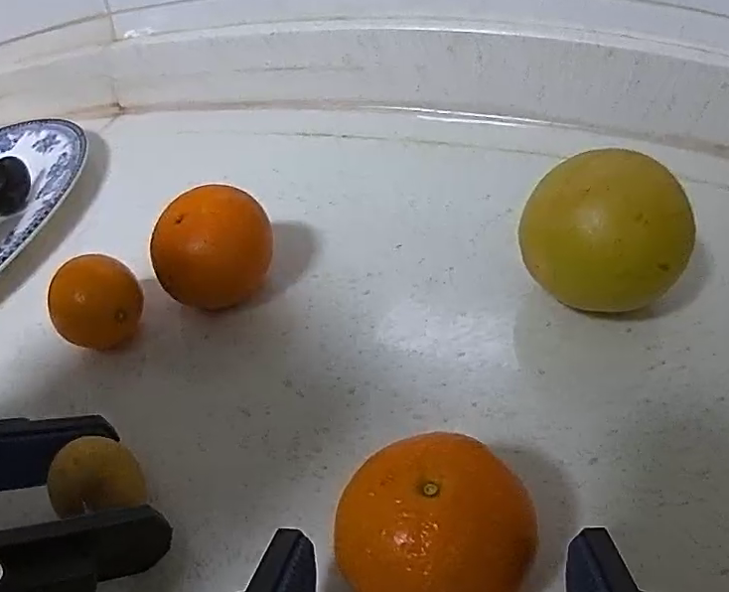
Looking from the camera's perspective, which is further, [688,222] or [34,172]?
[34,172]

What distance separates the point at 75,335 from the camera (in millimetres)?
182

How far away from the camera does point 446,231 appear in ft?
0.705

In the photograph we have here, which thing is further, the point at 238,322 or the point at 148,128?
the point at 148,128

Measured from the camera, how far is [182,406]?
172 mm

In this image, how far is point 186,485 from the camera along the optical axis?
0.499 feet

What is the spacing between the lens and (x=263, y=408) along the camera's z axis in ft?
0.550

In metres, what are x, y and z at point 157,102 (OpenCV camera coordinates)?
(-0.124, -0.116, 0.339)

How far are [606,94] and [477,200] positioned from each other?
0.084 m

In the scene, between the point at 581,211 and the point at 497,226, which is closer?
the point at 581,211

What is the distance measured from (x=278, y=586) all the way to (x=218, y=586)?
1.77 inches

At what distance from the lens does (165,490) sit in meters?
0.152

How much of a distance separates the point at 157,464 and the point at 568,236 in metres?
0.128

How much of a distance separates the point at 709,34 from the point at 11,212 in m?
0.334

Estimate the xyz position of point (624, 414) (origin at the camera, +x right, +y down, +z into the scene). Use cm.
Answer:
(6.8, 3.0, 14.9)

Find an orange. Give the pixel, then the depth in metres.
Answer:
(436, 530), 0.101 metres

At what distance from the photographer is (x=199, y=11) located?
0.305m

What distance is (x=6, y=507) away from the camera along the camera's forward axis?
6.03 inches
